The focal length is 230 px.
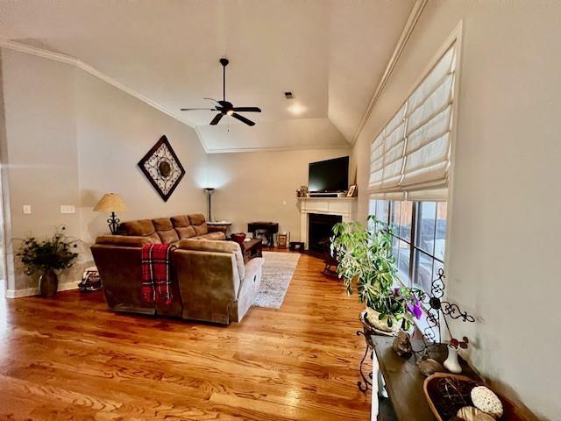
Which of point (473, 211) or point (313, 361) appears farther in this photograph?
point (313, 361)

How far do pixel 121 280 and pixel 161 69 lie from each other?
3.09 meters

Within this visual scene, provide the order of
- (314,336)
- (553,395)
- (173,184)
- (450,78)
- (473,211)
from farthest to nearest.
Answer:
(173,184)
(314,336)
(450,78)
(473,211)
(553,395)

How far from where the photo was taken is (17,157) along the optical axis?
10.0 ft

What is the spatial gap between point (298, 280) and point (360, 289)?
2479mm

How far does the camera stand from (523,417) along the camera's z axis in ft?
2.13

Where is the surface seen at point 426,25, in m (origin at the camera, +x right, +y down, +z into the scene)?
(0.96, -1.21, 1.49)

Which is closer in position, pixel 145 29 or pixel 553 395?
pixel 553 395

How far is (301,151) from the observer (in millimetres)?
6461

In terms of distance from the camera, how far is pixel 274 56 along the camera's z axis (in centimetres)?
305

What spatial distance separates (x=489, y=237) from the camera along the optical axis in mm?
871

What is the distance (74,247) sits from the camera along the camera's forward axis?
3.49 meters

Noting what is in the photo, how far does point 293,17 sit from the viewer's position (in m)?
2.37

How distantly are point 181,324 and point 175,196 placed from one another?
3952 mm

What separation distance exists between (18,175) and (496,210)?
4910 mm

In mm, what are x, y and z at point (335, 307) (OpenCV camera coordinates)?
(705, 1247, 2912)

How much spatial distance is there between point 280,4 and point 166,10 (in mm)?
1176

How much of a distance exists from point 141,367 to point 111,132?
12.8 feet

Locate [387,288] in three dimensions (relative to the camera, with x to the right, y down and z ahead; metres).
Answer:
(0.68, 0.49, 1.43)

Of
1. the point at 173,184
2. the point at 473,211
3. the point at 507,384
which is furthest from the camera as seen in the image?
the point at 173,184

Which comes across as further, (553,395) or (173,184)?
(173,184)

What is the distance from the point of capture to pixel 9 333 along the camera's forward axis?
226cm

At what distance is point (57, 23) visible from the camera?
258 cm
